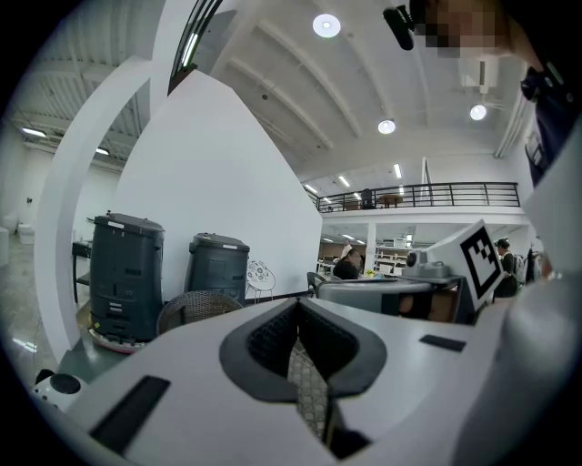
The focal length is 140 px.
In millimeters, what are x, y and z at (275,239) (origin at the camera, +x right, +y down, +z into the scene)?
(-325, 140, 2564)

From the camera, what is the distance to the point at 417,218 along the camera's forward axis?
11.052 feet

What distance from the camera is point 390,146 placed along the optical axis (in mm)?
4578

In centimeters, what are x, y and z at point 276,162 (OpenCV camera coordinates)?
(-32.9, -141.4, 257.8)

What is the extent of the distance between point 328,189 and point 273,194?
655.3 cm

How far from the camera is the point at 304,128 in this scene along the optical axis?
17.605 ft

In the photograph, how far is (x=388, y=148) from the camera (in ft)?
15.223

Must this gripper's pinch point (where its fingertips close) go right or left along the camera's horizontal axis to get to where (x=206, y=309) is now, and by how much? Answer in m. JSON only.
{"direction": "left", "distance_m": 0.586}

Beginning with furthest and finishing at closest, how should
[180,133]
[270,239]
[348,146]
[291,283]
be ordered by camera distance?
[348,146]
[291,283]
[270,239]
[180,133]

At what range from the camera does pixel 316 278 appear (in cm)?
261.7

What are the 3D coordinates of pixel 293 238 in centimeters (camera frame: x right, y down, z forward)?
(0.1, 13.9, 292.0)

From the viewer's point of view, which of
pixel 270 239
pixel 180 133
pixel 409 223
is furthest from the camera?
pixel 409 223

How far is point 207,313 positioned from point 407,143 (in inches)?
299.32

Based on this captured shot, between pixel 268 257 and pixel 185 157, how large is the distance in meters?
2.033

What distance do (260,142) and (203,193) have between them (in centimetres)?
146.0

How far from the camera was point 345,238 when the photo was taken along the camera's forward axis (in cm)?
725.6

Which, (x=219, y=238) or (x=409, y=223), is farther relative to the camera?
(x=409, y=223)

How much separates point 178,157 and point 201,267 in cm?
151.5

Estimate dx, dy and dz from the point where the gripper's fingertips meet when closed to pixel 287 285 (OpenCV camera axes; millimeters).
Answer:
(-121, 1058, 2653)

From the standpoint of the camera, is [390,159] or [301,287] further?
[390,159]

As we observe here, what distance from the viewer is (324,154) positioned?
644.7 centimetres

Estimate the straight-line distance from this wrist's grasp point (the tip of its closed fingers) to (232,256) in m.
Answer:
1.268

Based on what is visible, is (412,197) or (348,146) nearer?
(412,197)

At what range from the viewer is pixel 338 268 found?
1825 millimetres

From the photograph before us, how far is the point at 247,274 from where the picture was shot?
1992 mm

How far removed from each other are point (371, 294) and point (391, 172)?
8.138m

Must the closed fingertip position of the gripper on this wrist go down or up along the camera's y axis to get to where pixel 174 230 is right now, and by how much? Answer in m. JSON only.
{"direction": "up", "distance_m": 0.075}
